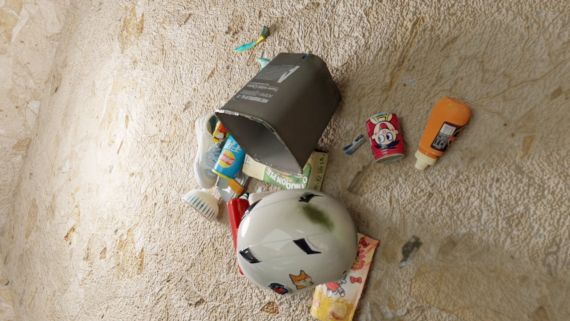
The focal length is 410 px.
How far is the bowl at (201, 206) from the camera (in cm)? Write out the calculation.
Endpoints: (185, 194), (215, 219)
True size ≈ 12.0 cm
Size in pixels = √((215 − 185)² + (219 − 194)²) = 39 px
Depth = focal length × true size ÷ size in pixels = 410 × 12.0 ÷ 39 = 126.2 cm
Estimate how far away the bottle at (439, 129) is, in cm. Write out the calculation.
Endpoints: (465, 104), (415, 167)
True size ≈ 15.5 cm
Size in pixels = √((465 − 415)² + (167 − 104)²) = 80 px
Depth = focal length × true size ÷ size in pixels = 410 × 15.5 ÷ 80 = 79.4 cm
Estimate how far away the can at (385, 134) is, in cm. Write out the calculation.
Endpoints: (380, 113), (391, 162)
True size ≈ 10.4 cm
Size in pixels = √((391 − 380)² + (162 − 113)²) = 50 px
Depth = focal length × true size ÷ size in pixels = 410 × 10.4 ÷ 50 = 85.3 cm
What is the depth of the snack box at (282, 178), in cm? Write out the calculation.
Endpoints: (243, 165), (325, 169)
True size ≈ 21.3 cm
Size in pixels = √((325 − 243)² + (169 − 165)²) = 82 px
Depth = focal length × true size ÷ size in pixels = 410 × 21.3 ÷ 82 = 106.5 cm
